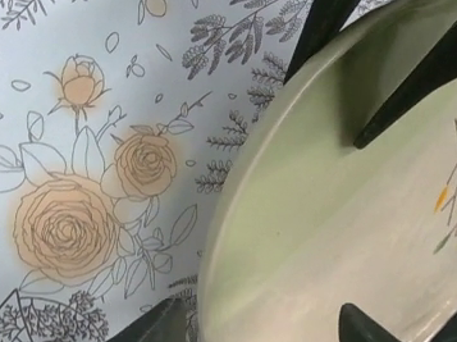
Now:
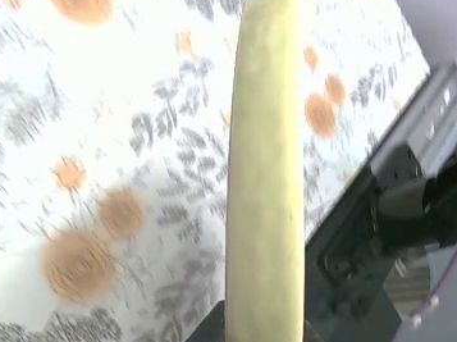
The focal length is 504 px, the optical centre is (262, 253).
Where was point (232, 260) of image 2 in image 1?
moved
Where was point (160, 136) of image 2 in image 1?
[231, 61]
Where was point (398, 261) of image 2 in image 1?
out of view
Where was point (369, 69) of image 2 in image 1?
out of view
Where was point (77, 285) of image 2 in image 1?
[58, 256]
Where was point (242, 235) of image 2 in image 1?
moved
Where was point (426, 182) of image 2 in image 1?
out of view
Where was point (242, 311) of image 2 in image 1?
moved
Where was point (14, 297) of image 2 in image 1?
out of view
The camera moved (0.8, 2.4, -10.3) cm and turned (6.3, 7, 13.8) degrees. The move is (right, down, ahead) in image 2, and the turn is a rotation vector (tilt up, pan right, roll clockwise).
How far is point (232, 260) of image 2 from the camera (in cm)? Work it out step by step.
Match in image 1: it moved, so can't triangulate
Depth by eye: about 10.0 cm
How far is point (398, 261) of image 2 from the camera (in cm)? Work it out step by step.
Match in image 1: out of view, so can't triangulate
Depth by eye: about 49.2 cm
